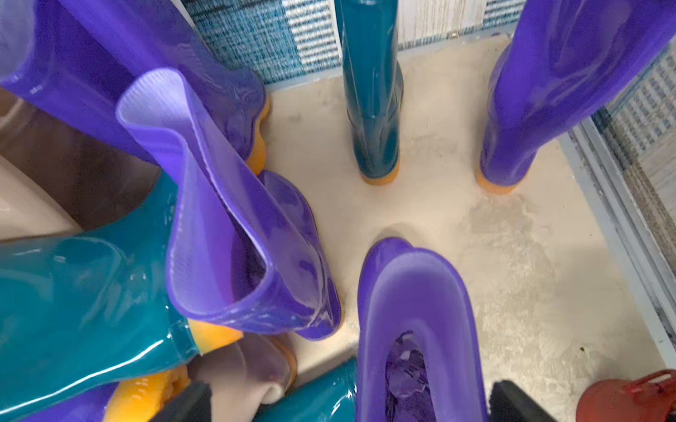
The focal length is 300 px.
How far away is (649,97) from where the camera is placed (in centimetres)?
37.1

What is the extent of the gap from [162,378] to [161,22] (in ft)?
1.014

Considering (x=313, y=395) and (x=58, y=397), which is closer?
(x=58, y=397)

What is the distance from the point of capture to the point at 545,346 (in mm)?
330

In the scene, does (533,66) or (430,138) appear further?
(430,138)

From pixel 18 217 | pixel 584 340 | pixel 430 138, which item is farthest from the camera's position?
pixel 430 138

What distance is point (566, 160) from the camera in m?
0.406

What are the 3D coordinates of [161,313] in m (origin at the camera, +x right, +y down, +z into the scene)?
(-0.116, 0.064, 0.204)

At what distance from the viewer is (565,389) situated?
312mm

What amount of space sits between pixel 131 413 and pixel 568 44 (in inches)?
17.08

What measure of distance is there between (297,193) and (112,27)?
9.56 inches

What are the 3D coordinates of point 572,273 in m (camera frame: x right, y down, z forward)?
(0.282, 0.070, 0.350)

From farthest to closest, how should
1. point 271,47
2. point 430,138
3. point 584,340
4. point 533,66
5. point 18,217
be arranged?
point 271,47 > point 430,138 > point 584,340 > point 533,66 > point 18,217

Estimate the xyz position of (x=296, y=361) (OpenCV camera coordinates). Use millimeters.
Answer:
(-51, 173, 370)

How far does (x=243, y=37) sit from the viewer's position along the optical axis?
53.2 cm

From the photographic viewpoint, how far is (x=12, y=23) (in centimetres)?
25.8

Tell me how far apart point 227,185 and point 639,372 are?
1.456ft

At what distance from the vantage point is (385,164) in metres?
0.397

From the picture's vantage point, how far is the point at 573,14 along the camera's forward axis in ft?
0.849

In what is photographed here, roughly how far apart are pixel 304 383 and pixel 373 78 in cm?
32.2

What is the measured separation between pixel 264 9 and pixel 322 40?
10.2 centimetres

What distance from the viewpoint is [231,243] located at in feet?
0.638

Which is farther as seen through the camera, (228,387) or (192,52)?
(192,52)
